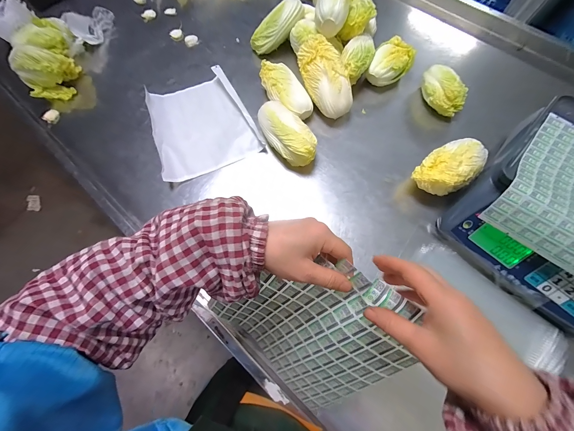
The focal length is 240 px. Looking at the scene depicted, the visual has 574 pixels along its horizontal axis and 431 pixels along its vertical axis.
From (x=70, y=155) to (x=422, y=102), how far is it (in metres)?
0.919

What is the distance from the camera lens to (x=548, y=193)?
399mm

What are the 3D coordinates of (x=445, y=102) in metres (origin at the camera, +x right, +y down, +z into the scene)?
(0.388, -0.277, 0.590)

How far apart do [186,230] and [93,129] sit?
0.647m

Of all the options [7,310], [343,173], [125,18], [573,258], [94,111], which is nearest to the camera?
[7,310]

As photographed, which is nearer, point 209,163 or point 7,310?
point 7,310

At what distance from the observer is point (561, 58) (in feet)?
2.174

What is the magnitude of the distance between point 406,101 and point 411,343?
66.7 centimetres

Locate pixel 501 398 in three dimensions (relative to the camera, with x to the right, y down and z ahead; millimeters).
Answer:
(133, 113, 149)

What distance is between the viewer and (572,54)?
0.649 metres

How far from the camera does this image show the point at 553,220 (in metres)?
0.386

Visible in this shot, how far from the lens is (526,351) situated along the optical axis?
0.428 meters

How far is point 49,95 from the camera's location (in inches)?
26.58

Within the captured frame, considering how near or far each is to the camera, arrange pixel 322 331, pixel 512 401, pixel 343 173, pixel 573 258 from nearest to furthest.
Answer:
pixel 512 401 < pixel 322 331 < pixel 573 258 < pixel 343 173

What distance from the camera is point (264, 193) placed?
58.6 cm

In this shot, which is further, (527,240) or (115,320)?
(527,240)

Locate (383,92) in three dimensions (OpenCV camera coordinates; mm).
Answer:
(272, -344, 675)

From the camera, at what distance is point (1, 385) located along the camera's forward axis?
0.159 m

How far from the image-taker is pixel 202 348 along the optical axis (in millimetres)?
1203

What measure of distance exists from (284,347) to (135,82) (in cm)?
79.1

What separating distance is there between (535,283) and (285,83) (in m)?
0.665

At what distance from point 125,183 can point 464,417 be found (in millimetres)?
698
